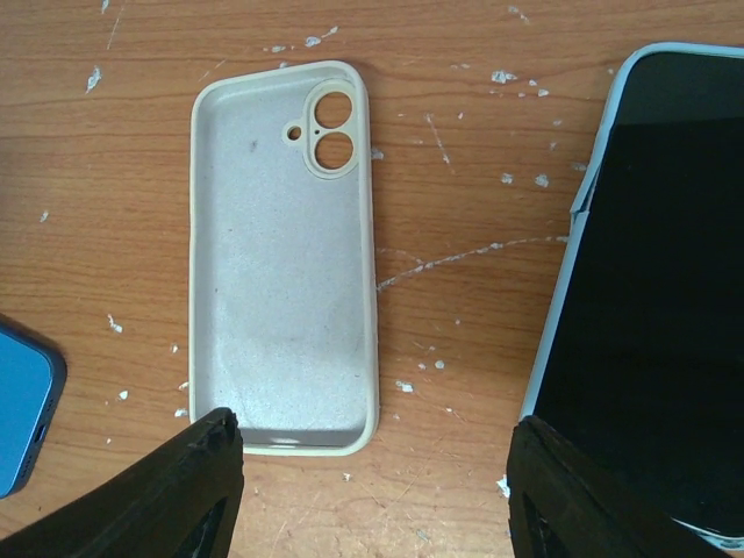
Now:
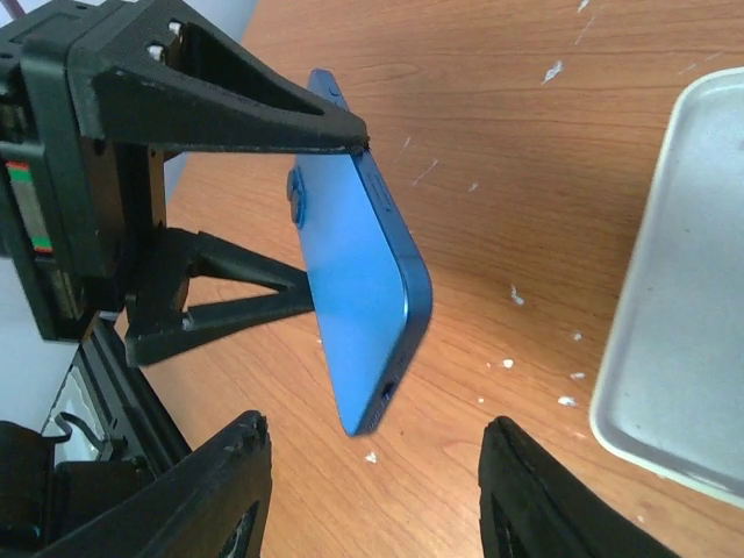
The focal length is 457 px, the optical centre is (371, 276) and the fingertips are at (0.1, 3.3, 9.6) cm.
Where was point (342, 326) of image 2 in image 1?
out of view
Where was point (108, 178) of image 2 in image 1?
out of view
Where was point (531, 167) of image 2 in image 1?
[96, 187]
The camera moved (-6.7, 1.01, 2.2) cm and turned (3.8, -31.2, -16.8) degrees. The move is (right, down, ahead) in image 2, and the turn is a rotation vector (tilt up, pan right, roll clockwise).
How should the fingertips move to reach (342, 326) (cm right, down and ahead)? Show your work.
Same point in image 1: out of view, so can't triangulate
Estimated depth ≈ 14.7 cm
Right of the camera = (x − centre x) × depth / focal length = (342 − 371) × 14.7 / 457 = -0.9 cm
Down from the camera = (y − centre y) × depth / focal length = (326 − 276) × 14.7 / 457 = 1.6 cm
Offset = (right, down, depth) − fingertips = (-0.9, 1.6, 14.7) − (0.1, 3.3, 9.6) = (-1.0, -1.7, 5.1) cm
Is that point where the fingertips would close? no
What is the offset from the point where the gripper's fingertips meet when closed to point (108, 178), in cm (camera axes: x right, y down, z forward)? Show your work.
Same point in image 1: out of view, so can't triangulate
Estimated depth ≈ 13.6 cm
Right of the camera = (x − centre x) × depth / focal length = (108 − 371) × 13.6 / 457 = -7.8 cm
Down from the camera = (y − centre y) × depth / focal length = (178 − 276) × 13.6 / 457 = -2.9 cm
Offset = (right, down, depth) − fingertips = (-7.8, -2.9, 13.6) − (0.1, 3.3, 9.6) = (-7.9, -6.2, 4.0) cm
Is that point where the fingertips would close? no
